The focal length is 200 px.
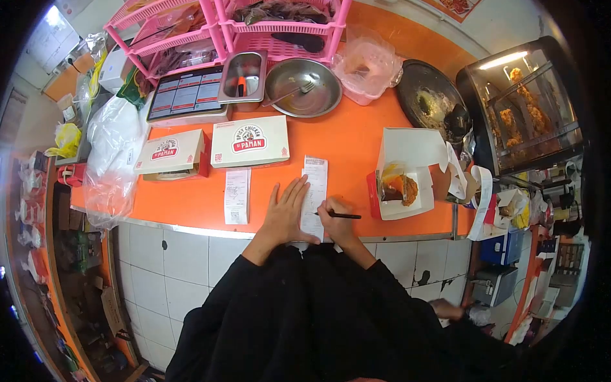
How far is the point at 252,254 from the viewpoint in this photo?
0.377 m

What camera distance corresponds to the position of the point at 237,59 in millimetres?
428

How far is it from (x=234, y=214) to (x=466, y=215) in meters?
0.746

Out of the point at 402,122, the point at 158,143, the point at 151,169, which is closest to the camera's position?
the point at 151,169

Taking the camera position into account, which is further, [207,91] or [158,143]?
[207,91]

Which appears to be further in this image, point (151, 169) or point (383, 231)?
point (383, 231)

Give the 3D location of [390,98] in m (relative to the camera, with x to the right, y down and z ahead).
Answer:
(0.274, -0.291, 0.538)

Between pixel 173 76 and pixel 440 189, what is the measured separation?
2.936 ft

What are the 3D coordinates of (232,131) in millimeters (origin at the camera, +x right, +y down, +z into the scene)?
(-162, -134, 413)

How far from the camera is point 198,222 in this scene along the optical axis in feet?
1.459

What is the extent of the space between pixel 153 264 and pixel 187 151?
4.529 feet

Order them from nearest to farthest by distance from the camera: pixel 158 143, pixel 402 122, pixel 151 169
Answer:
pixel 151 169 < pixel 158 143 < pixel 402 122

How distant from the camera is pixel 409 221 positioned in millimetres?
509

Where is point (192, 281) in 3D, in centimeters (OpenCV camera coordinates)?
(-82.3, 67.4, 117.5)

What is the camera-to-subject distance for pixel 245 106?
1.594ft

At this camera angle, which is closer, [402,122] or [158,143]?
[158,143]

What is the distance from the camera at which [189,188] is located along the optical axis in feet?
1.456

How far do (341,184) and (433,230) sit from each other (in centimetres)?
33.3

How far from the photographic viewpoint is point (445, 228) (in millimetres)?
515

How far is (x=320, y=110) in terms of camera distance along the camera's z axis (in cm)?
49.8

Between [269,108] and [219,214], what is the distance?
1.016 ft

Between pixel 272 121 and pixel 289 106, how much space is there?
0.417 ft

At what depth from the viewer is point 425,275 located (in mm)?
1375
